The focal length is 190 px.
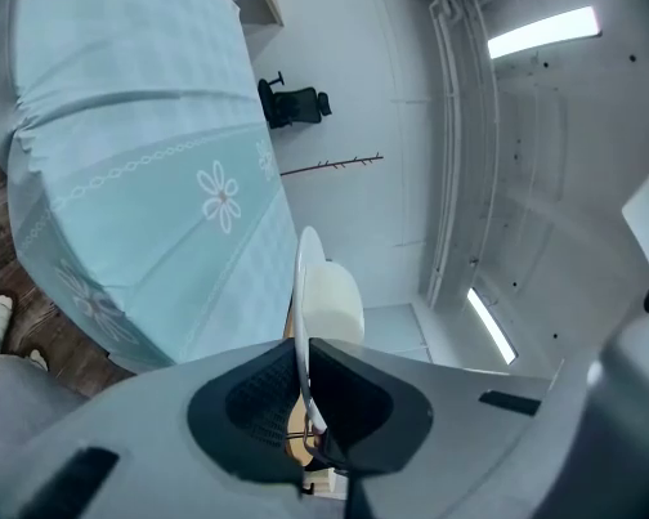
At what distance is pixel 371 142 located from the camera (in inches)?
97.29

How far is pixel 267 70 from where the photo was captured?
1813 millimetres

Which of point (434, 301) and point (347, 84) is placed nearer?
point (347, 84)

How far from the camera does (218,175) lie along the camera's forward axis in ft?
1.157

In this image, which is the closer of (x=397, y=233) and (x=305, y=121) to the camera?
(x=305, y=121)

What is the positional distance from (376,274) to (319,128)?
8.912ft

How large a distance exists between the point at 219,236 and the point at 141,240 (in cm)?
17.9

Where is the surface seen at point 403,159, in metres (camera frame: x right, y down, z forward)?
(1.199, -1.462, 2.607)

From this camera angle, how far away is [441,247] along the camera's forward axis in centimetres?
302.0

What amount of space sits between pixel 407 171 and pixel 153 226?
3.194 metres

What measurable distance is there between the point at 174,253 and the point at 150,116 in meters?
0.215

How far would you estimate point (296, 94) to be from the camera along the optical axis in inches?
75.73

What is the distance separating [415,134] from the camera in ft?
7.893

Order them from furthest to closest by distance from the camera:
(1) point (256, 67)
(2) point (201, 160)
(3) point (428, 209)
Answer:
(3) point (428, 209) > (1) point (256, 67) > (2) point (201, 160)

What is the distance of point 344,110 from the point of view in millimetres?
2210

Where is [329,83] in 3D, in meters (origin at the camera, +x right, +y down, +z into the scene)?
(0.116, -2.288, 1.988)

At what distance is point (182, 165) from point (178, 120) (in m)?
0.083

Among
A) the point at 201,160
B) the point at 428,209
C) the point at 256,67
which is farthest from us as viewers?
the point at 428,209

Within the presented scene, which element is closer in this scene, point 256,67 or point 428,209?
point 256,67

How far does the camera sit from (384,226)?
3206 mm

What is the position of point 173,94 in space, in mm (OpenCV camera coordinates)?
(-246, -273, 202)

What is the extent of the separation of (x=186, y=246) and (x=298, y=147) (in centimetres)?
269.9

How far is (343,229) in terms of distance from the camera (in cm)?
322.2
